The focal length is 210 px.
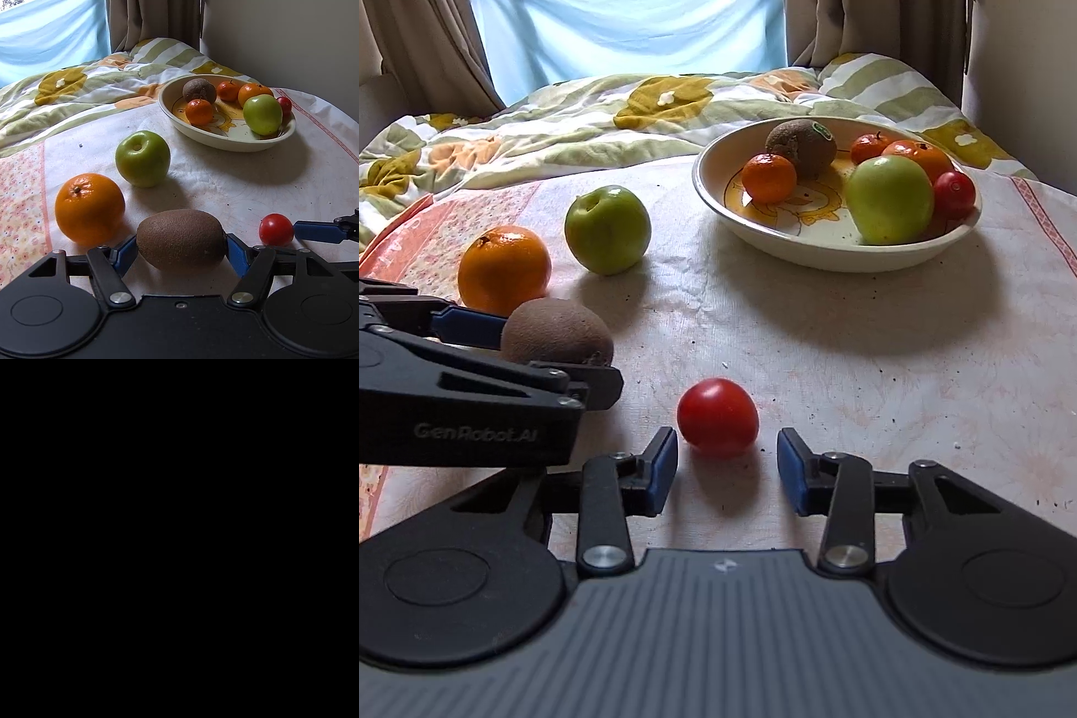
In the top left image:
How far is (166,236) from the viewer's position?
4.92 inches

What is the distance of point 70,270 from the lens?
0.283 feet

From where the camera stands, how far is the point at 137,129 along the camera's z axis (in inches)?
10.73

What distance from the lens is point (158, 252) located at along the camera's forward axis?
0.124 meters

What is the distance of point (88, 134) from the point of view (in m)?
0.264

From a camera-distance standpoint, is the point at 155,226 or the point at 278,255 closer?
the point at 278,255

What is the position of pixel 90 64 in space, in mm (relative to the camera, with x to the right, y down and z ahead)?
(-503, -655, 953)

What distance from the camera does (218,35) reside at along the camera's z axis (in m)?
1.057

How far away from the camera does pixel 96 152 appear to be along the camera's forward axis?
24.1 centimetres

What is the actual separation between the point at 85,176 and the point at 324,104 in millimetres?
448

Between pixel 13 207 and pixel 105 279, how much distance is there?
0.198 meters

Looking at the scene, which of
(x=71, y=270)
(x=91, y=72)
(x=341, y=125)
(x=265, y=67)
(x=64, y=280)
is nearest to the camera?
(x=64, y=280)

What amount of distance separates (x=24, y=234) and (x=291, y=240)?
0.261 m

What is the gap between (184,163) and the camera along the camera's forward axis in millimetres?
232

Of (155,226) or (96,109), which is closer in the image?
(155,226)

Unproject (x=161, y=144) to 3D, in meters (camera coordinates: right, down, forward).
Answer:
(-0.016, -0.033, 0.190)

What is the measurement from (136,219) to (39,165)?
0.159 meters

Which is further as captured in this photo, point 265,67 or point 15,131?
point 265,67

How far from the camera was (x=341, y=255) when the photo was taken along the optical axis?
0.158 m

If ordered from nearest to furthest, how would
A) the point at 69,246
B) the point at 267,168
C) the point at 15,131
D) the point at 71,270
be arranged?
1. the point at 71,270
2. the point at 69,246
3. the point at 267,168
4. the point at 15,131

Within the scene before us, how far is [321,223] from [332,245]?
0.188 feet

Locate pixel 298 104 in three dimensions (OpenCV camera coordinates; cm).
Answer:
(24.9, -16.1, 36.2)

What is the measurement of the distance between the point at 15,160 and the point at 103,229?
0.684ft
